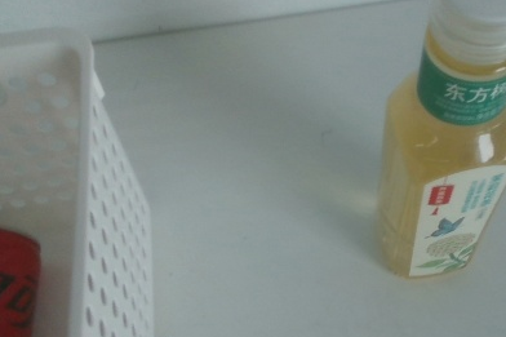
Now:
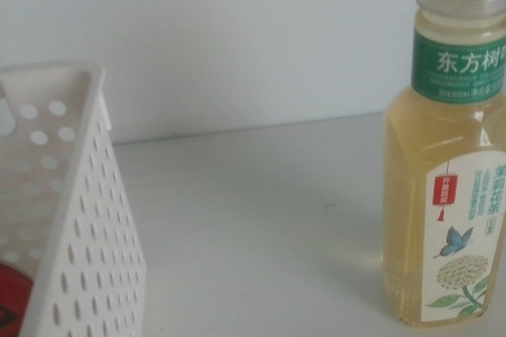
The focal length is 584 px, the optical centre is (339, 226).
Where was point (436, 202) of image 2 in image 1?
[432, 203]
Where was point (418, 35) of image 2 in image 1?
[427, 56]
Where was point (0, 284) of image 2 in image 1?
[14, 248]
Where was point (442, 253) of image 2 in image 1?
[433, 235]
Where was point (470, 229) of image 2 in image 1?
[461, 218]
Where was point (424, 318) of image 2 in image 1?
[412, 273]
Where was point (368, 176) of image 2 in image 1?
[365, 99]
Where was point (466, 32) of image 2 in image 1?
[477, 70]
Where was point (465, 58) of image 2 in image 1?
[473, 91]
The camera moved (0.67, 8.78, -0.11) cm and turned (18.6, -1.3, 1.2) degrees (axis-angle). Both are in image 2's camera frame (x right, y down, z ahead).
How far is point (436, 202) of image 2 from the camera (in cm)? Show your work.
Match in image 1: (432, 203)
Lens distortion: small
Corrected for the turn = (432, 203) rotated by (-18.6, 1.3, -1.2) degrees = (451, 395)
Shift in y = 395 - 202 = 193 px
Pixels from centre = 395 - 226 = 169 px
Depth = (focal length × move down - pixels from centre × move ahead) / shift = (584 × 8.78 - 169 × (-0.11)) / 193 = (5127.52 - (-18.59)) / 193 = 5146.11 / 193 = 26.7 cm
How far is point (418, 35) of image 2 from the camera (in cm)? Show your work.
Match in image 1: (427, 56)
Lens distortion: small
Corrected for the turn = (427, 56) rotated by (-18.6, 1.3, -1.2) degrees = (435, 248)
Shift in y = 248 - 35 = 213 px
Pixels from centre = 248 - 226 = 22 px
Depth = (focal length × move down - pixels from centre × move ahead) / shift = (584 × 8.78 - 22 × (-0.11)) / 213 = (5127.52 - (-2.42)) / 213 = 5129.94 / 213 = 24.1 cm
